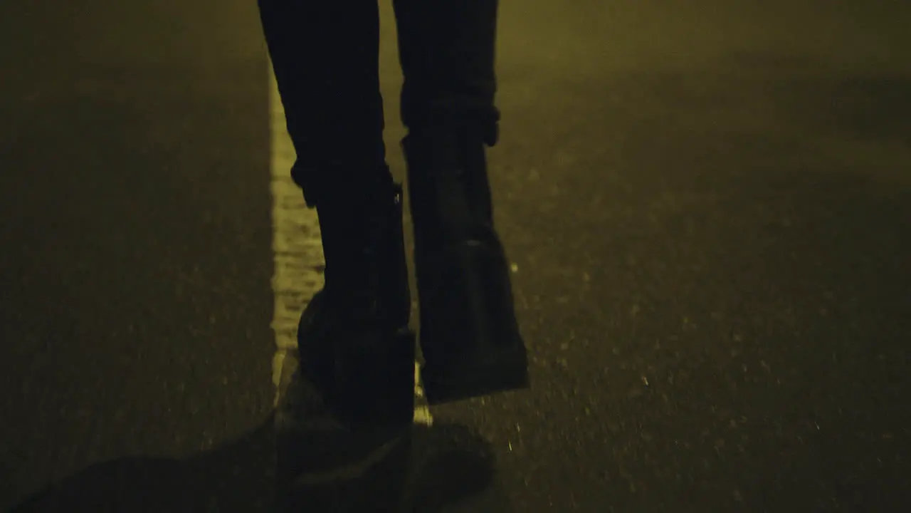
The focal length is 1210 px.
the black boot seen at (460, 270) len: 9.8 inches
d(the boot sole seen at (477, 378), the black boot seen at (460, 270)): 4.0 inches
the black boot seen at (460, 270) distance from lens: 44.3 inches
